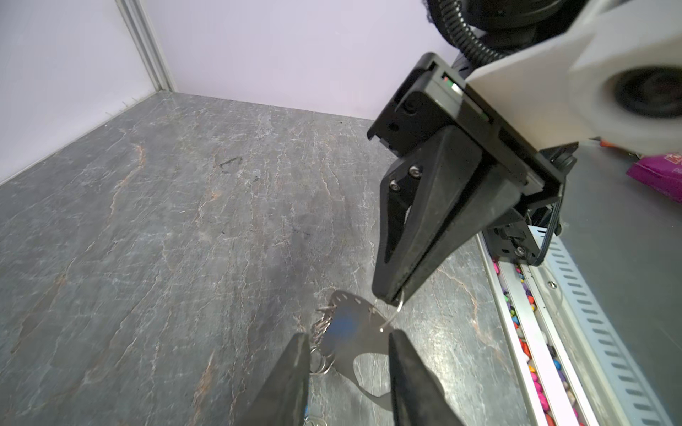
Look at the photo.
The depth offset of the spot at pixel (x=198, y=56) relative to the spot at pixel (x=137, y=413) is 38.6 cm.
The depth offset of the spot at pixel (x=85, y=351) relative to the spot at pixel (x=263, y=405) is 16.3 cm.
In this image, the depth of the spot at pixel (x=270, y=293) is roughly 27.4 cm.
The spot at pixel (x=334, y=276) lies at roughly 29.5 cm from the camera.
As far as I can tell, the spot at pixel (x=580, y=346) is 26.2 cm from the camera.
Measured in 3D, the distance from the spot at pixel (x=198, y=56) to the spot at pixel (x=270, y=293) is 60.3 cm.
